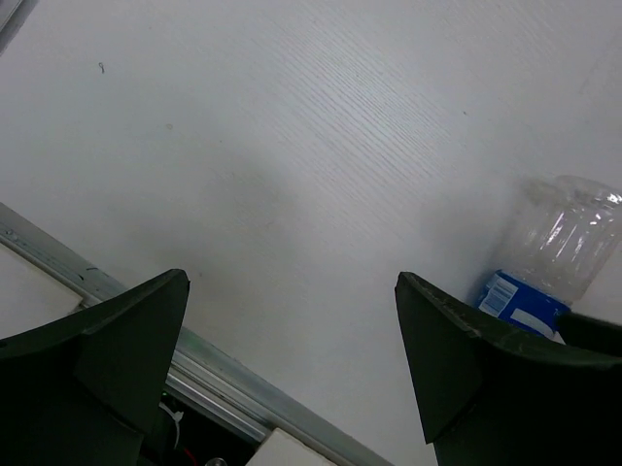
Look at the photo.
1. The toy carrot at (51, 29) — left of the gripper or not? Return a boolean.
Not visible.
